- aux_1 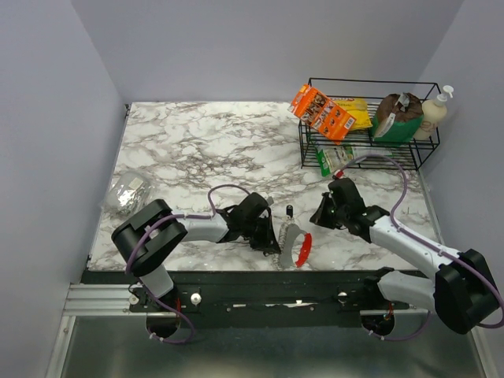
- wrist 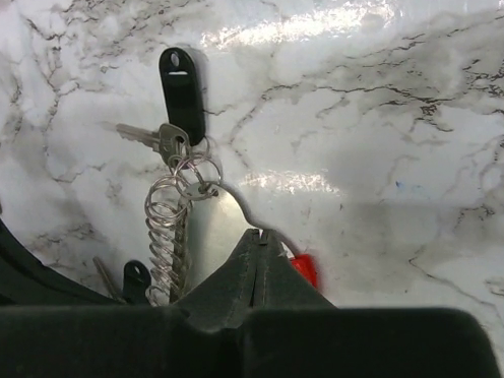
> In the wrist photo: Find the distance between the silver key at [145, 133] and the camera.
roughly 223 millimetres
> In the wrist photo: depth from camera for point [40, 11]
roughly 234 millimetres
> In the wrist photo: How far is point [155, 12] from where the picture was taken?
roughly 197 millimetres
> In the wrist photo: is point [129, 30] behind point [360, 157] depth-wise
yes
